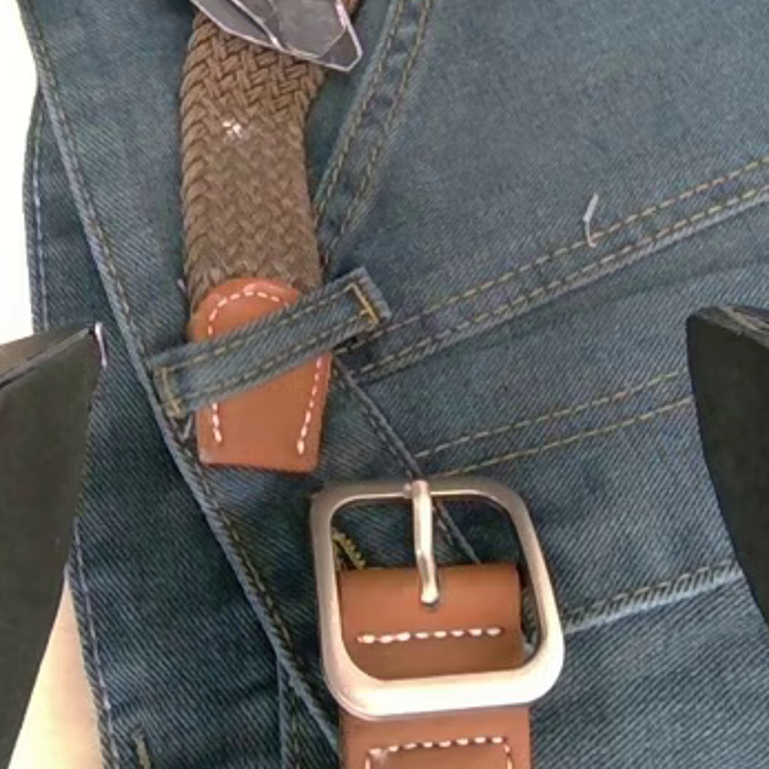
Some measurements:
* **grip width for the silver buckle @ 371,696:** 3.8 cm
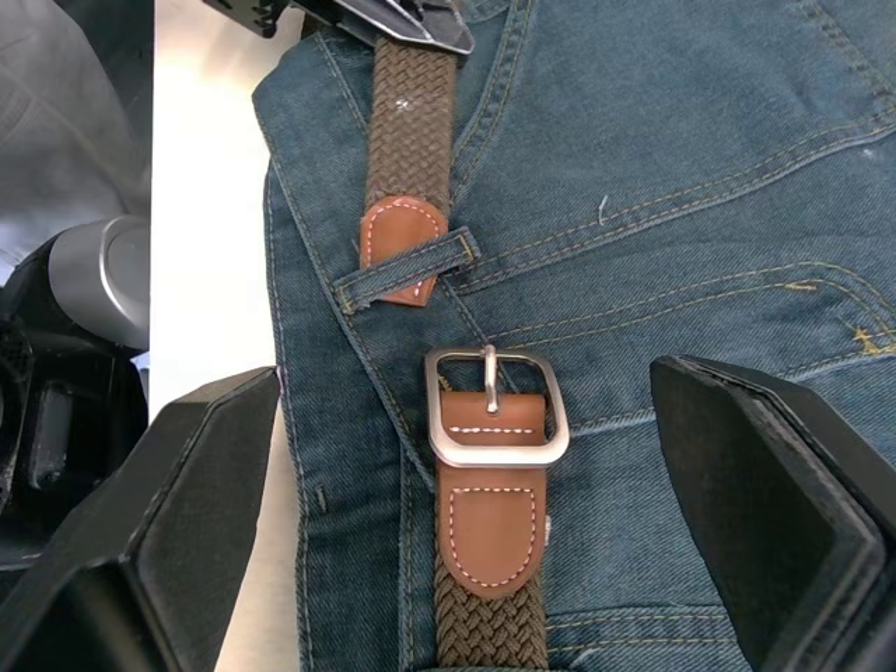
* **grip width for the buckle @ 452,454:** 3.7 cm
